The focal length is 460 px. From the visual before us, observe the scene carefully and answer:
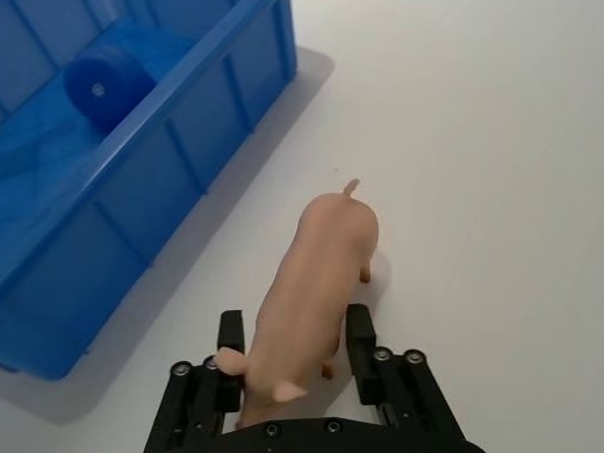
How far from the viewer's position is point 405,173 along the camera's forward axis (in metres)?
0.236

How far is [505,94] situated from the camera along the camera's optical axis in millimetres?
259

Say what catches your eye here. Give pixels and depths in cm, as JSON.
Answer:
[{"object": "blue box", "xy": [238, 70], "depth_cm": 22.3}, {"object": "pink pig doll", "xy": [313, 292], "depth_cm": 15.7}, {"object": "blue rounded doll", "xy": [107, 85], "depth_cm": 24.5}]

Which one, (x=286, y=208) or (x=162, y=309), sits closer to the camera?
(x=162, y=309)

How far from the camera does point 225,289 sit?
0.685 ft

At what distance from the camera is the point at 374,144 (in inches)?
9.79

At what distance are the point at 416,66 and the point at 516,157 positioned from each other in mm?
86

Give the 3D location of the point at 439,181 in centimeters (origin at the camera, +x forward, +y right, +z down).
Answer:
(23.1, 6.8, -2.2)

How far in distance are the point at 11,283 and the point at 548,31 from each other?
31.5 cm

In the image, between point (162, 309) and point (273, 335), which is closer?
point (273, 335)

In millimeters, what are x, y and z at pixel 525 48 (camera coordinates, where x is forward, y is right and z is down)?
(278, 135, -108)

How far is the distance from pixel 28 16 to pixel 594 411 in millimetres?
357

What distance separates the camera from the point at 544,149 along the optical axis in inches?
9.25

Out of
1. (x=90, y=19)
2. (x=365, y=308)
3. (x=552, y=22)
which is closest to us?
(x=365, y=308)

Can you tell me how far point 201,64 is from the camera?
0.188 metres

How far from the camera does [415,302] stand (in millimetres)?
197

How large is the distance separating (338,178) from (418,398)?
5.00 inches

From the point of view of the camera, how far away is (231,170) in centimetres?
24.7
